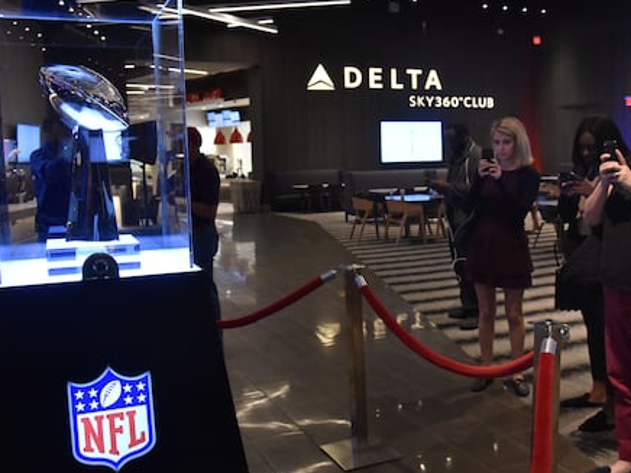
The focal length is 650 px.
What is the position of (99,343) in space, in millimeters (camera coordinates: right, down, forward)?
(-599, 297, 1818)

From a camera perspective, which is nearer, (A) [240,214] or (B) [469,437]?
(B) [469,437]

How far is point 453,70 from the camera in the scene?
56.6ft

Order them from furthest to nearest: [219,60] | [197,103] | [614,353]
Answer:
[197,103]
[219,60]
[614,353]

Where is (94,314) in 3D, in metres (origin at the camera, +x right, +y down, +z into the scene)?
(-0.61, 0.22, 1.81)

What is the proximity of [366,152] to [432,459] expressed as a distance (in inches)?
557

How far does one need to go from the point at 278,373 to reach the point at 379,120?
13.3 metres

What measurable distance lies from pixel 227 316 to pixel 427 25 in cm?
1334

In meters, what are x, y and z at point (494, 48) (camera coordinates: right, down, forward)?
(4.88, -5.14, 17.58)

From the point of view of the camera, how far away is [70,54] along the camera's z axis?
1966mm

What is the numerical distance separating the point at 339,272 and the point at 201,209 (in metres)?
1.30

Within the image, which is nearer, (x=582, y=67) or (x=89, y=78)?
(x=89, y=78)

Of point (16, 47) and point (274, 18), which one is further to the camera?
point (274, 18)

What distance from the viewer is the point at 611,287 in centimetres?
244

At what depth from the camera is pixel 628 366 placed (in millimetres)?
2485

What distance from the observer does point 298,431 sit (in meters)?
3.19

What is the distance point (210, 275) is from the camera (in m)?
3.79

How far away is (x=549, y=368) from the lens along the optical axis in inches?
66.3

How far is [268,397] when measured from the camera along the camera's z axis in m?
3.69

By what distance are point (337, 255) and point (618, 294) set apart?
6.44 metres

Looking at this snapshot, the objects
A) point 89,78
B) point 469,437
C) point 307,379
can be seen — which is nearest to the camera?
point 89,78

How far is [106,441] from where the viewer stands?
1.82m

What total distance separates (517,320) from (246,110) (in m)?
15.0
